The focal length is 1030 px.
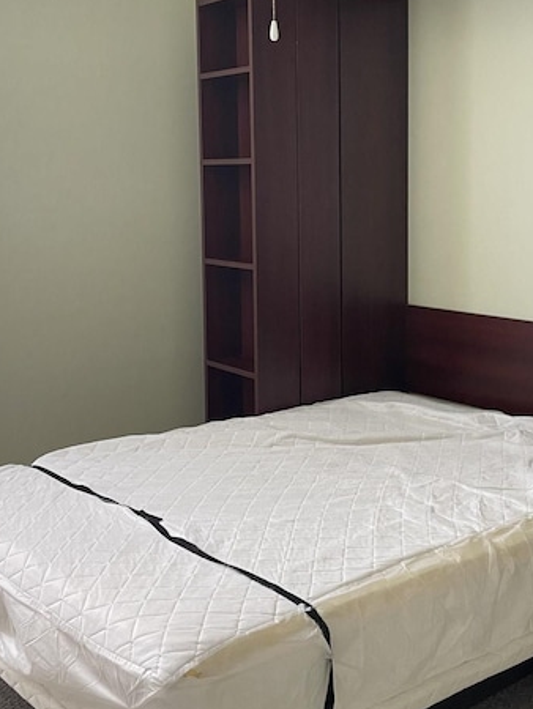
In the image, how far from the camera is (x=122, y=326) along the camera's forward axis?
4.11 meters

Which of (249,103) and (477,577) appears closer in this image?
(477,577)

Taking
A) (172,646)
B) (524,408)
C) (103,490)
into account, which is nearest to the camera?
(172,646)

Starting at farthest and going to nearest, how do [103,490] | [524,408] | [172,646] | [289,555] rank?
1. [524,408]
2. [103,490]
3. [289,555]
4. [172,646]

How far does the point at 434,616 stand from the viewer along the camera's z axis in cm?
233

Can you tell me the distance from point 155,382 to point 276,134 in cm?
113

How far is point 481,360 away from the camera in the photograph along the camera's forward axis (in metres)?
3.91

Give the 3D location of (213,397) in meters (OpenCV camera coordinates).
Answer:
(-0.22, 0.18, 4.30)

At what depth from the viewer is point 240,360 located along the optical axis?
423 cm

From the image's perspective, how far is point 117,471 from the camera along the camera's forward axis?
3061mm

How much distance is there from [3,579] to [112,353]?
1714 millimetres

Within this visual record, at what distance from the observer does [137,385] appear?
13.7ft

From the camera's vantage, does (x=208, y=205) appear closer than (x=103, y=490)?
No

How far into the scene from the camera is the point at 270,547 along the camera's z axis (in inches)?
97.4

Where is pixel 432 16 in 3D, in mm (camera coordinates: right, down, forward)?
(656, -1335, 3958)

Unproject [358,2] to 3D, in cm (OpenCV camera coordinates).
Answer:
(36, -138, 394)

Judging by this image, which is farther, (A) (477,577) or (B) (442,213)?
(B) (442,213)

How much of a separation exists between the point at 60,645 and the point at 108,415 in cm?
194

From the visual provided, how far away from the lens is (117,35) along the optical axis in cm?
396

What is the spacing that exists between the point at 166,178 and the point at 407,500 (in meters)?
1.93

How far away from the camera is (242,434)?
3.43 metres

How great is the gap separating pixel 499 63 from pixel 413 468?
1.61 metres

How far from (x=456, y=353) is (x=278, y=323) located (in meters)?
0.71
